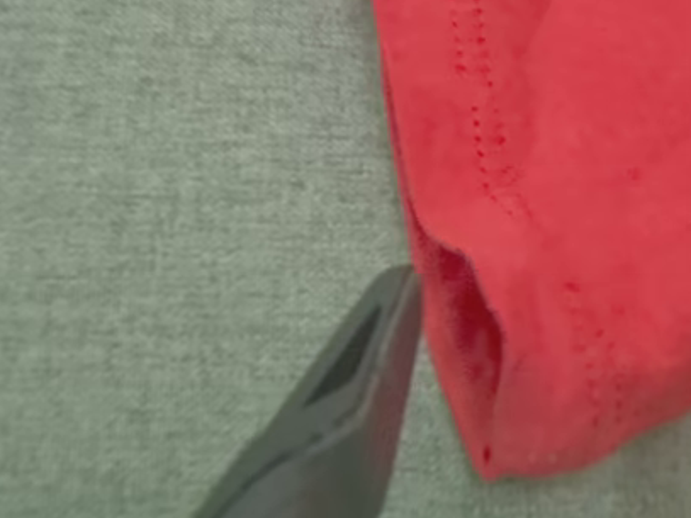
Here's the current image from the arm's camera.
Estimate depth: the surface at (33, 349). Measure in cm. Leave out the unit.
12.0
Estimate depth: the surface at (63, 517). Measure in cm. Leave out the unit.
11.1
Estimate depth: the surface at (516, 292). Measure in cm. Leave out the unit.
12.1
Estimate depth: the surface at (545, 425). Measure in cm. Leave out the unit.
11.2
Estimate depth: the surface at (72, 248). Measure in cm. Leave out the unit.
12.6
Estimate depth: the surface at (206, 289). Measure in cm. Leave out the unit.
12.4
